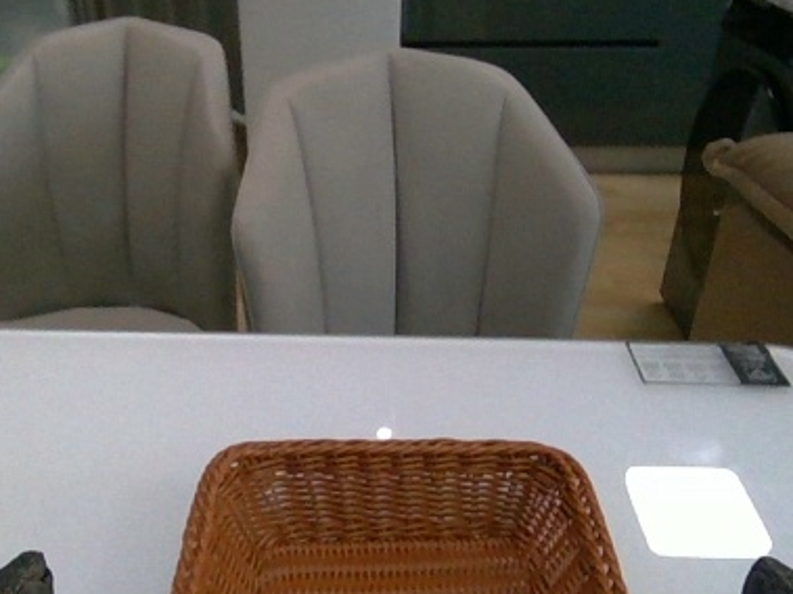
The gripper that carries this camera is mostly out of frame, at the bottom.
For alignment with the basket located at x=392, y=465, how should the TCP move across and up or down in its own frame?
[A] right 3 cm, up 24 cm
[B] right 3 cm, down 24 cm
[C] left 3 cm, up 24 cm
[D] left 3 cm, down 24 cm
B

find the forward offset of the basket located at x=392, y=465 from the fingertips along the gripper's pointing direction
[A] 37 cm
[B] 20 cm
A

